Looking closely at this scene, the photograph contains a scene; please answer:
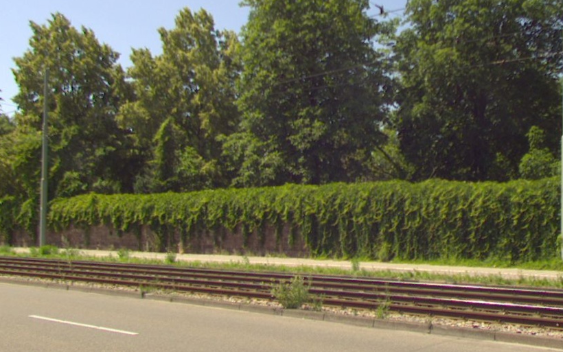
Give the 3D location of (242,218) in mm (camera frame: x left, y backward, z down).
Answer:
(1716, -30251, 1830)

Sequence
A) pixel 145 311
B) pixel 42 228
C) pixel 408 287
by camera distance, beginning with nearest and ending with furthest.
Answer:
pixel 145 311
pixel 408 287
pixel 42 228

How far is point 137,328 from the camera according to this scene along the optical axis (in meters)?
10.3

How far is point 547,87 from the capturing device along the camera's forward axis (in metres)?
30.6

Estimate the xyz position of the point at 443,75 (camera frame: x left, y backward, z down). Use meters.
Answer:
(-7.21, -30.37, -4.34)

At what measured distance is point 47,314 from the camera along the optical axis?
1201 cm

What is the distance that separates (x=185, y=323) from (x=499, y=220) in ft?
46.0

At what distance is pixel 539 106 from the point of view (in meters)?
33.2

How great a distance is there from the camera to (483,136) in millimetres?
31256

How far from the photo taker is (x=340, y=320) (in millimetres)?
10716

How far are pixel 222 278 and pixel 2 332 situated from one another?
399 inches

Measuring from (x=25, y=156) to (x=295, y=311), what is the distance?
35.7 metres

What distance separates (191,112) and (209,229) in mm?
14329

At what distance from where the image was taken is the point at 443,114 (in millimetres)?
31327

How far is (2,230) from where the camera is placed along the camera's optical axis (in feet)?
151

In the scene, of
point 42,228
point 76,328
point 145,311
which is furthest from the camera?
point 42,228

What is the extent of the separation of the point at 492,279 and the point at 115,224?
24.1m

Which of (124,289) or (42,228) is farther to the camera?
(42,228)

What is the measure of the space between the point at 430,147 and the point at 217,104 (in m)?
17.0

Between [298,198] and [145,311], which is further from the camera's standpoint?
[298,198]

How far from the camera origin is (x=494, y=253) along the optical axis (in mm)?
21992

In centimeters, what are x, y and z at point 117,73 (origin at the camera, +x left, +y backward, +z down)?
(1107, -4747, -669)

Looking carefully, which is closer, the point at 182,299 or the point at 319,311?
the point at 319,311
